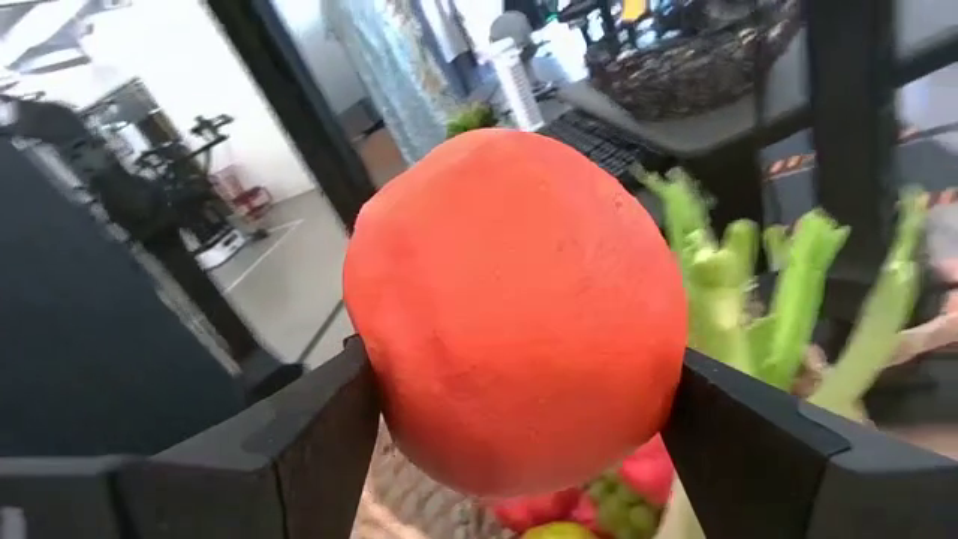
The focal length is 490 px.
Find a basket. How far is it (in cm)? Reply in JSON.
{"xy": [677, 80], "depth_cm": 68.4}
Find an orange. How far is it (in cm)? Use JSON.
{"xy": [514, 279], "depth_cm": 7.5}
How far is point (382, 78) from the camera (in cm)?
464.5
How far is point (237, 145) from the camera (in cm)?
489.6
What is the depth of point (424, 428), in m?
0.08
